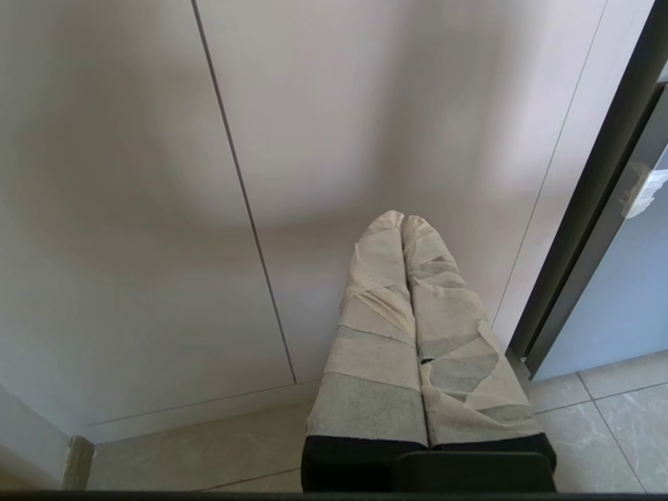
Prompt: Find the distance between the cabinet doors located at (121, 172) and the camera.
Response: 56.1 centimetres.

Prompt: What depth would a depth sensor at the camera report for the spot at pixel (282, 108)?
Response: 54.1 centimetres.

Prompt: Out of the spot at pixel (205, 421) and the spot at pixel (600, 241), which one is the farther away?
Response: The spot at pixel (205, 421).

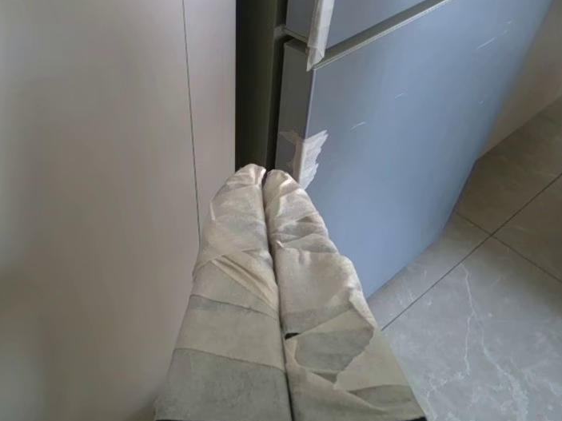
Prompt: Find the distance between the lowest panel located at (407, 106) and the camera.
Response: 78.0 centimetres.

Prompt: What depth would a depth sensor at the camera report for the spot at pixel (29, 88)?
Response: 42.0 centimetres.

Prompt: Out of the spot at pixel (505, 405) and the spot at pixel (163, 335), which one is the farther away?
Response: The spot at pixel (505, 405).

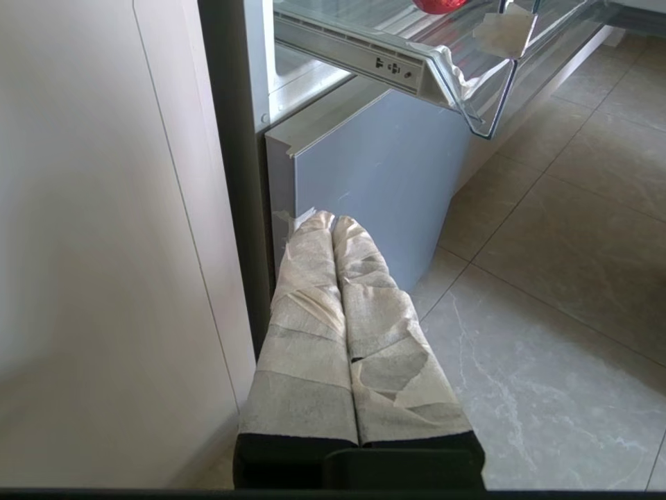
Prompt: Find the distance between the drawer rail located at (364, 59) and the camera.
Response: 48.1 centimetres.

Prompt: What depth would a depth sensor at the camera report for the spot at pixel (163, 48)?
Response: 39.7 centimetres.

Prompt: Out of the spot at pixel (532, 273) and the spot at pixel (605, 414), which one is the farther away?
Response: The spot at pixel (532, 273).

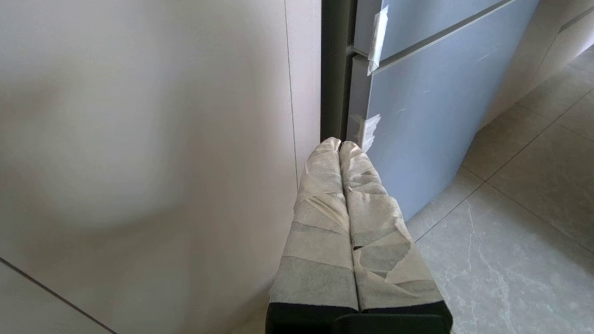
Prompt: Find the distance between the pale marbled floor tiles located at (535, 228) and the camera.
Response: 121.7 centimetres.

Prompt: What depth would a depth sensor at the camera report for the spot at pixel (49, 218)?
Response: 43.4 centimetres.

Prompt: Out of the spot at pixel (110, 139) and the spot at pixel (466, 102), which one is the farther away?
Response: The spot at pixel (466, 102).

